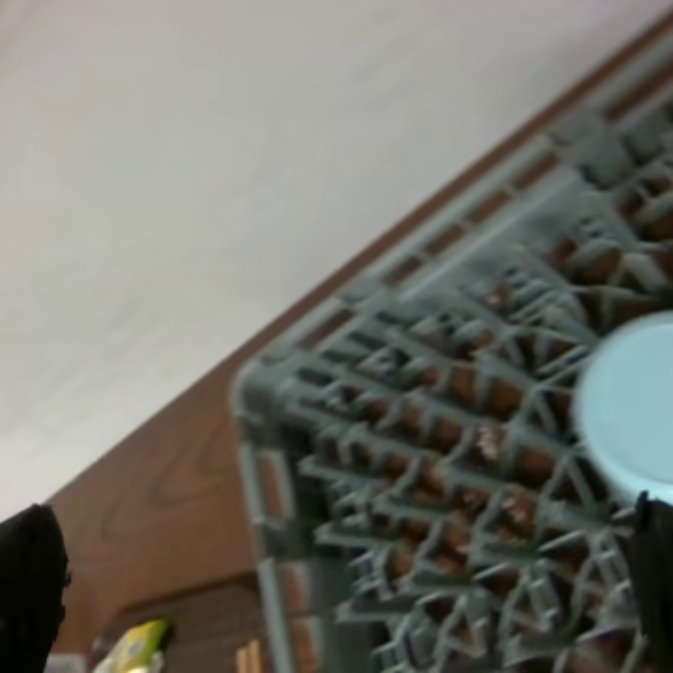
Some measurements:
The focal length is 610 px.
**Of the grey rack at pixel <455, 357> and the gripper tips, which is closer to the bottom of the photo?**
the gripper tips

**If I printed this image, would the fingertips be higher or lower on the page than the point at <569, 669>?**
higher

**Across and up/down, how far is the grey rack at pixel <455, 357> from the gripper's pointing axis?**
right 0.094 m; down 0.148 m

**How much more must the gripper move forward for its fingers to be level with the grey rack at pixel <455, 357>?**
0.363 m

